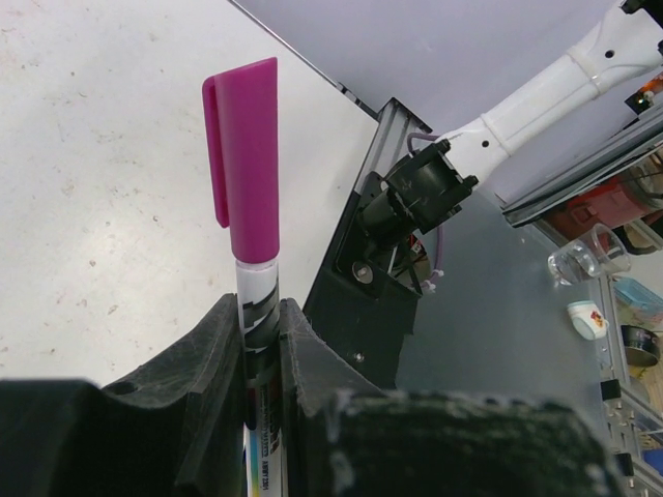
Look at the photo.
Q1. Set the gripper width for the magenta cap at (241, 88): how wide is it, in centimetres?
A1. approximately 1.4 centimetres

